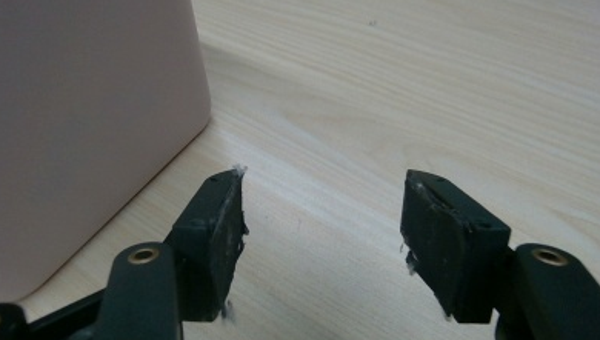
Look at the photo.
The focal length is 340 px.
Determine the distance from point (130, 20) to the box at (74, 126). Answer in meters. 0.046
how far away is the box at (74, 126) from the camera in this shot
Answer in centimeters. 12.6
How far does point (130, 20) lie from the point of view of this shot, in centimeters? 12.7
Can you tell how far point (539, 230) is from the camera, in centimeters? 17.2
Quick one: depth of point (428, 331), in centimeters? 14.3
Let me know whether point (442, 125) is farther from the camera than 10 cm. yes
